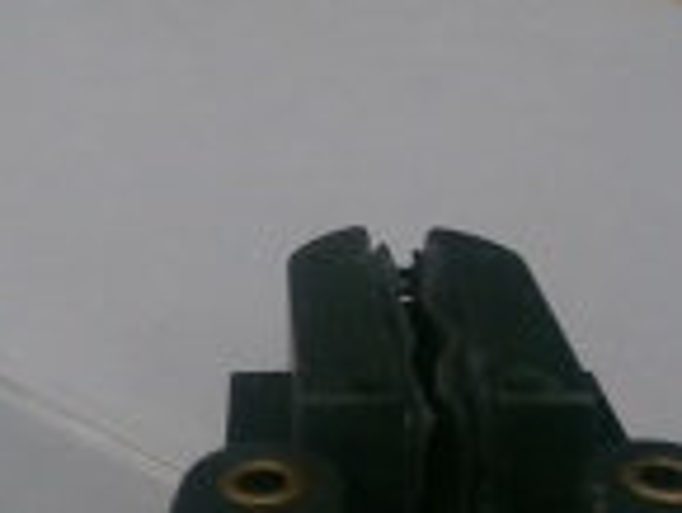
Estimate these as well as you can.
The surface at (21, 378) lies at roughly 18.3 centimetres from the camera.
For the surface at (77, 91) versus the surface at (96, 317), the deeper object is the surface at (77, 91).
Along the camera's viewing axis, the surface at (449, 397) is 8.4 centimetres out.
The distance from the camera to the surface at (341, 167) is 21.5 centimetres.
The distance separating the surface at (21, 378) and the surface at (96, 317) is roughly 1.8 centimetres.
